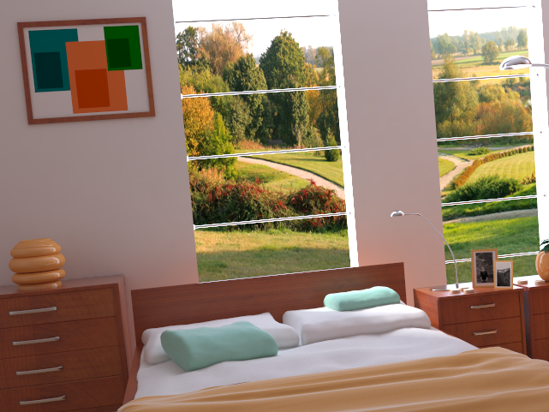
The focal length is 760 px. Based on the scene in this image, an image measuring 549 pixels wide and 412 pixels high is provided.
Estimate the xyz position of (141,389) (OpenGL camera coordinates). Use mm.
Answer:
(-496, -685, -2827)

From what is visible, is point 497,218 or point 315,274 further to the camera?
point 497,218

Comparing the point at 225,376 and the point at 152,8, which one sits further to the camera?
the point at 152,8

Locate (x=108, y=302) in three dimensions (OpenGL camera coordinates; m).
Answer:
(-0.80, -0.47, -3.66)

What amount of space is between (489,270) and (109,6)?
2376mm

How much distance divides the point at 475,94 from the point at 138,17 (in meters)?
3.21

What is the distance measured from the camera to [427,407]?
216cm

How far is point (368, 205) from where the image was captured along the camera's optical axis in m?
4.24

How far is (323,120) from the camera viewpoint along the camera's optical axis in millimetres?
6307

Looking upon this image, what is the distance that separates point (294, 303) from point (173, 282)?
0.67m

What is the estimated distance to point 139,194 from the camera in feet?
13.4

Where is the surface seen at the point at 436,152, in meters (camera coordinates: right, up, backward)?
(0.92, 0.30, -4.29)

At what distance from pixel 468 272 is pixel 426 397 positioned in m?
4.15

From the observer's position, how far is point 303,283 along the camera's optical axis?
12.9 feet

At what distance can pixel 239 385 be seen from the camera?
8.49 feet

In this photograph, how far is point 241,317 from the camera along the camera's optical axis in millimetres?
3707

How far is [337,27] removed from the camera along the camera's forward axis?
4.28m

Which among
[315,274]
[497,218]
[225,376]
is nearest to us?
[225,376]

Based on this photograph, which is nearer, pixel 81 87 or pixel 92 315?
pixel 92 315

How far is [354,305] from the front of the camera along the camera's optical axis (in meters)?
3.60

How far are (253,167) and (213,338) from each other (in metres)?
3.28

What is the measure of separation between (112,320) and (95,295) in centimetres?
14

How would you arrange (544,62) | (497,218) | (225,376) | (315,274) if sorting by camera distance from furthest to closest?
(497,218) > (544,62) > (315,274) > (225,376)
